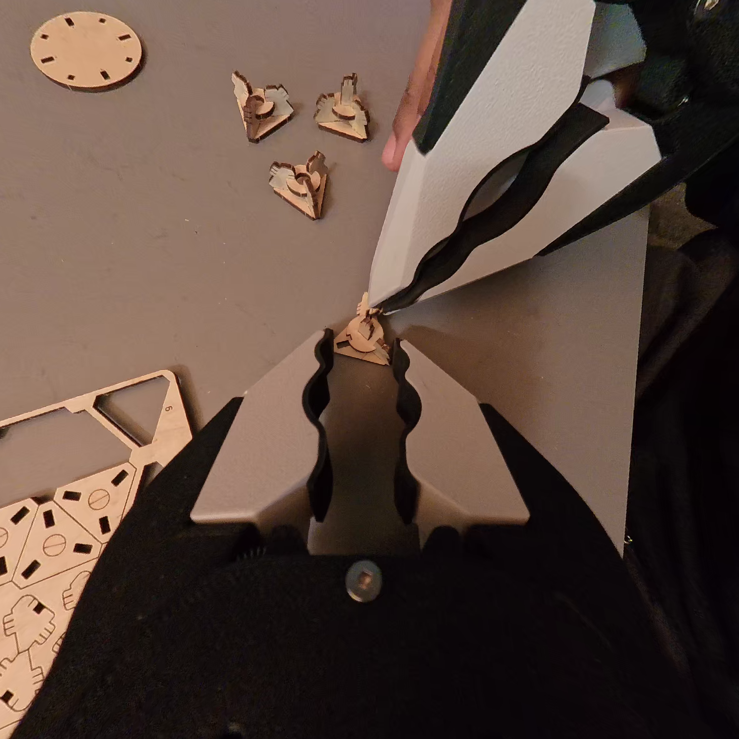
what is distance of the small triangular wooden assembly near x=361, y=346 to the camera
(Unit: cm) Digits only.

14.3

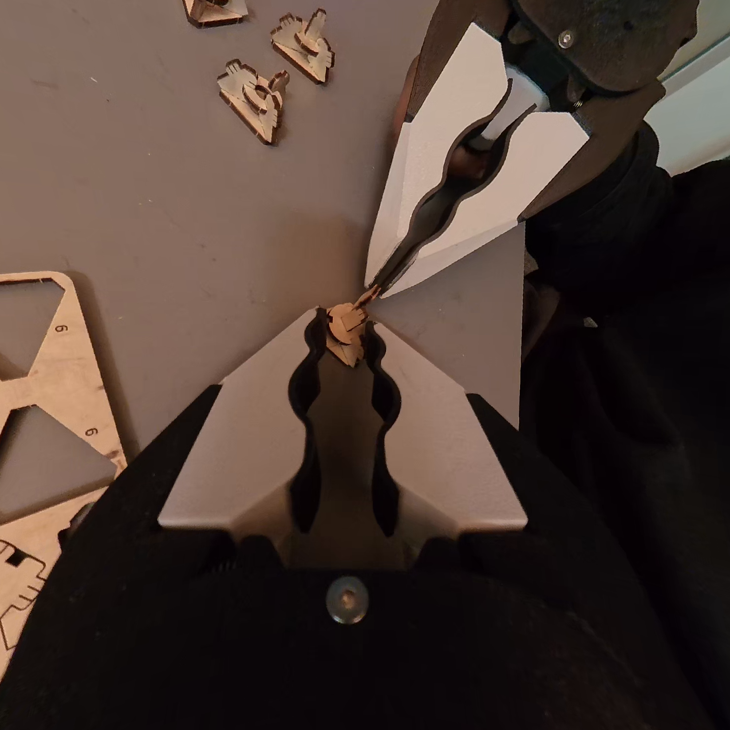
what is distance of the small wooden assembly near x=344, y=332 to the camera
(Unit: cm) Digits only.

15.0

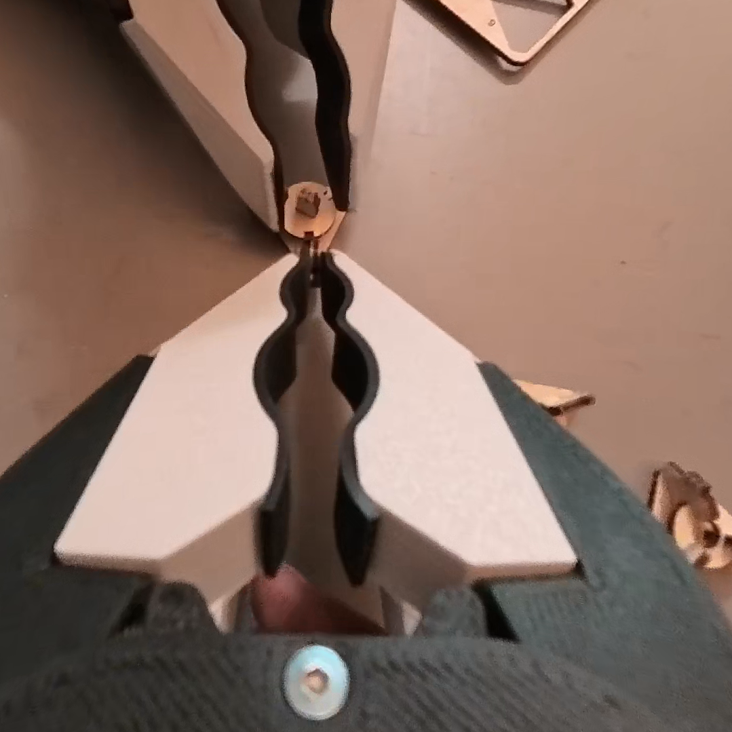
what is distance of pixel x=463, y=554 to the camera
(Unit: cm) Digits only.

6.9

